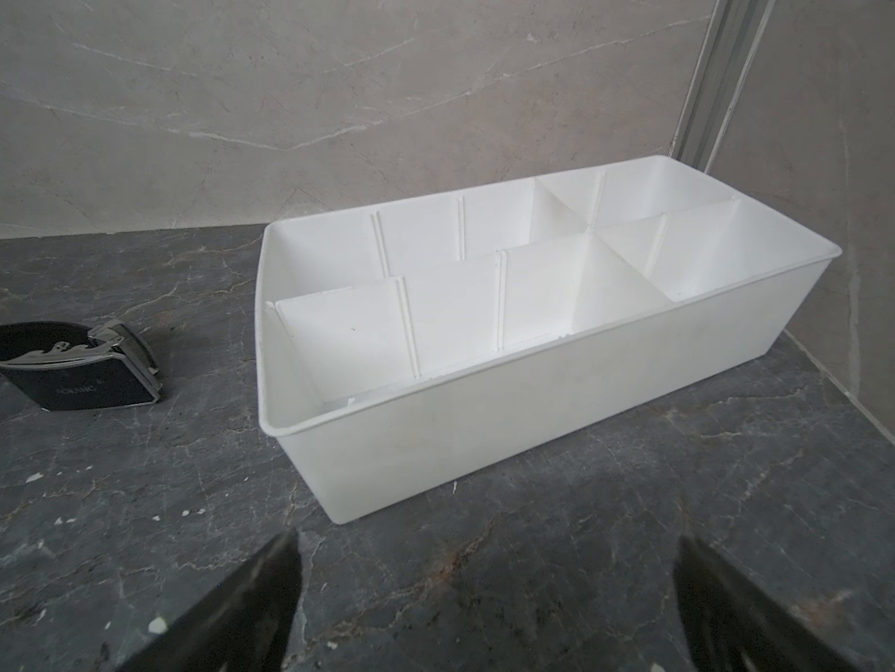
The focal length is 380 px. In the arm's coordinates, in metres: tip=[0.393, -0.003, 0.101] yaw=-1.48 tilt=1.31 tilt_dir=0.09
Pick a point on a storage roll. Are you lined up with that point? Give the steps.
Storage roll: pixel (555, 418)
Going straight down, the gripper lands at: (496, 646)
Offset right in the image ≈ 0.030 m
Offset up in the image ≈ 0.090 m
Image right, in the arm's axes = (cos(yaw), sin(yaw)) = (cos(-1.48), sin(-1.48)) = (0.091, -0.996)
Image up, in the arm's axes = (-sin(yaw), cos(yaw)) = (0.996, 0.091)
Move = offset right × image right + offset up × image up = 0.030 × (0.091, -0.996) + 0.090 × (0.996, 0.091) = (0.092, -0.022) m
Goal = tip + move = (0.393, -0.003) + (0.092, -0.022) = (0.485, -0.025) m
Distance to move = √(0.092² + (-0.022)²) = 0.095 m
Lined up (within 0.02 m)? 0.095 ≥ 0.02, so no
